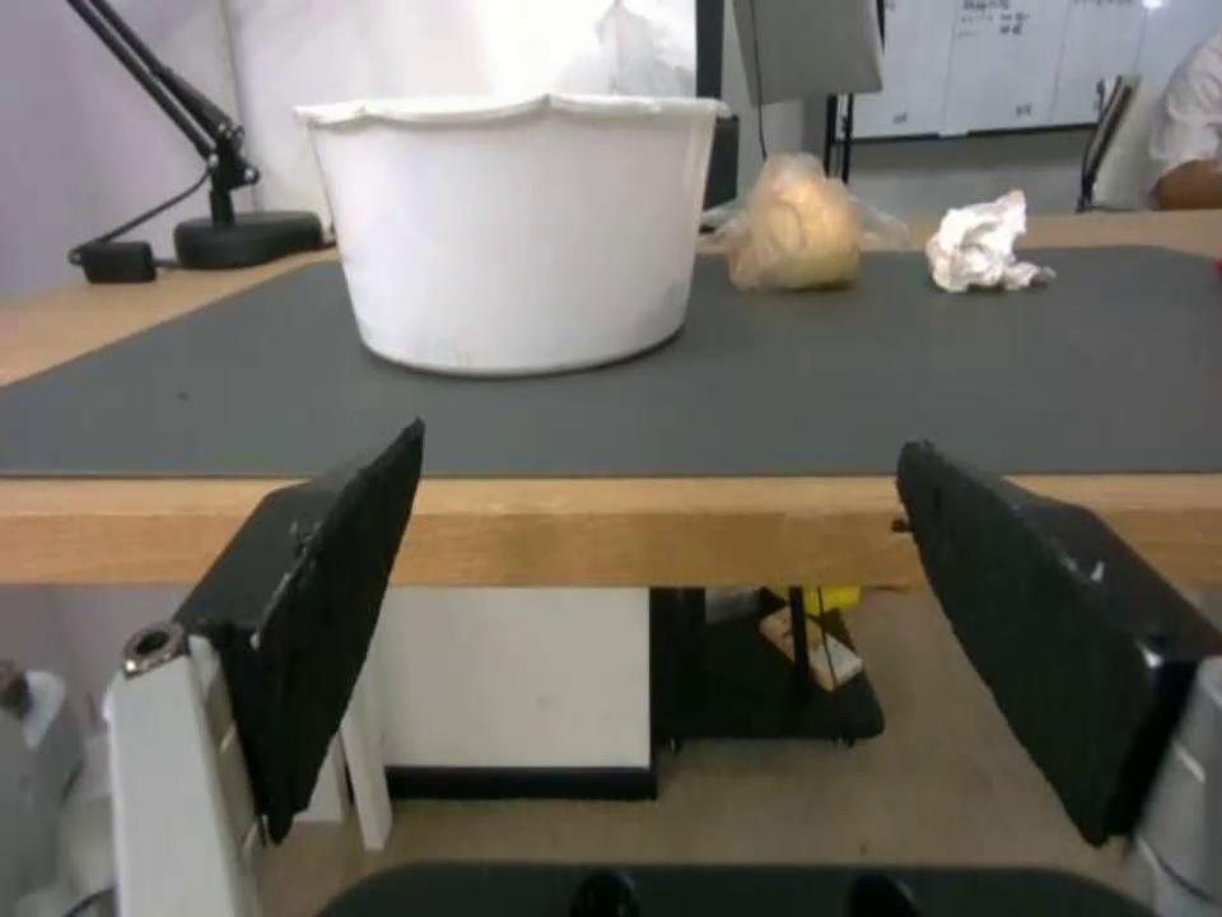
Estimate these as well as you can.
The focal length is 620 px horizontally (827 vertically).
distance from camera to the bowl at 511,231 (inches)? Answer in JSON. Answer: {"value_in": 10.7}
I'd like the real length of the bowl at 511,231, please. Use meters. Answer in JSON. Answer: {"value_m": 0.184}
